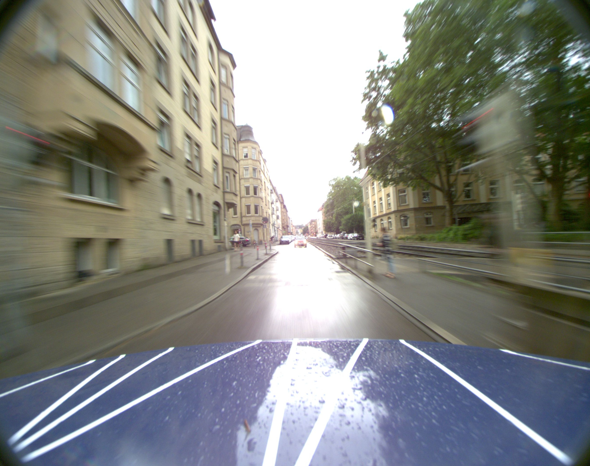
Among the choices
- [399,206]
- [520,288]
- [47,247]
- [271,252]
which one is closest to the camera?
[520,288]

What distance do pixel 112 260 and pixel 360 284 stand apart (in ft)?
29.9

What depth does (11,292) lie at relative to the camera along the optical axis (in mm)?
4588

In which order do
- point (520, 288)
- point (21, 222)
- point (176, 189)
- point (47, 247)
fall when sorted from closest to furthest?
point (520, 288), point (21, 222), point (47, 247), point (176, 189)

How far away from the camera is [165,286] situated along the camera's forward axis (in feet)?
22.2

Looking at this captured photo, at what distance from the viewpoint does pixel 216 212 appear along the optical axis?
1703 centimetres

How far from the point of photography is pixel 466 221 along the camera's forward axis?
34.0 m

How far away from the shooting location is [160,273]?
892 centimetres

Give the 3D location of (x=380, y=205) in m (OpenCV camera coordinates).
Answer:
(17.00, -6.04, 41.74)

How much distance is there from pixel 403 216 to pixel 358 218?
849 inches

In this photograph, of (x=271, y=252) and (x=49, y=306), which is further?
(x=271, y=252)

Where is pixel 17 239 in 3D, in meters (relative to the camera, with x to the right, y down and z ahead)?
(-6.41, 0.11, 4.77)

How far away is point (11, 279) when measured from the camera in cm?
461

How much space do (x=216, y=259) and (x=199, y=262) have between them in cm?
151

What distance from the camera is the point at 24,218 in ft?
16.1

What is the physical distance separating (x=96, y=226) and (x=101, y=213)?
499mm

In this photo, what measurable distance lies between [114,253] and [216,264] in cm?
452

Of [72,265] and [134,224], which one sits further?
[134,224]

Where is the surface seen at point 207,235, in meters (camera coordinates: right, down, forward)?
(-6.24, 0.03, 14.50)

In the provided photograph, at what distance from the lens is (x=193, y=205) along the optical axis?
13.0m

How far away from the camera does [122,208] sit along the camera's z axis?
7.69m

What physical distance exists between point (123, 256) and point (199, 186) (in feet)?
24.4
